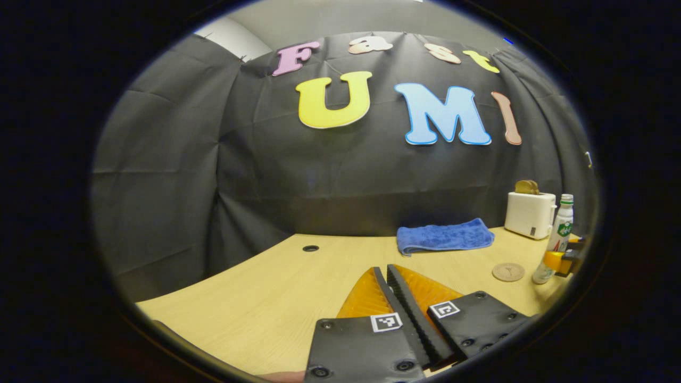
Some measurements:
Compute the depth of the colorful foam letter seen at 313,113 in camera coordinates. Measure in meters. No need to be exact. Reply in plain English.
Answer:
0.64 m from the camera.
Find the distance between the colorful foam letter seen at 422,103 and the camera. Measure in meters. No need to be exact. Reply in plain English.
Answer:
0.54 m, roughly.
